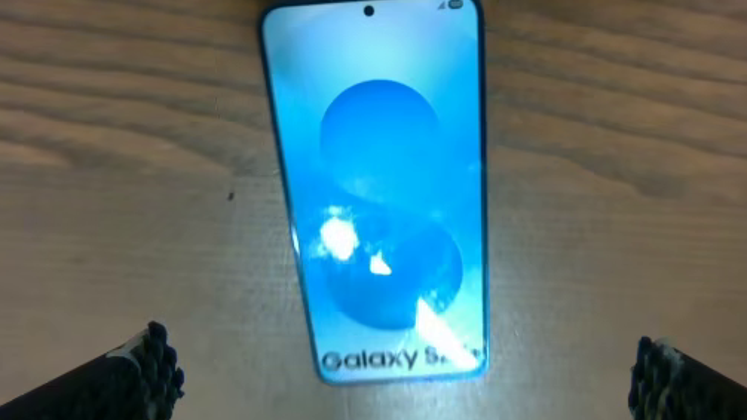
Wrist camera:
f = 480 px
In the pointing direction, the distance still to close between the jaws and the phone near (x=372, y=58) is 9.5 centimeters.
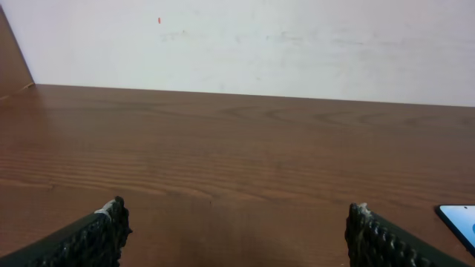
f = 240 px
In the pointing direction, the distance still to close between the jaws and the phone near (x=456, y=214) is 15.2 centimeters.
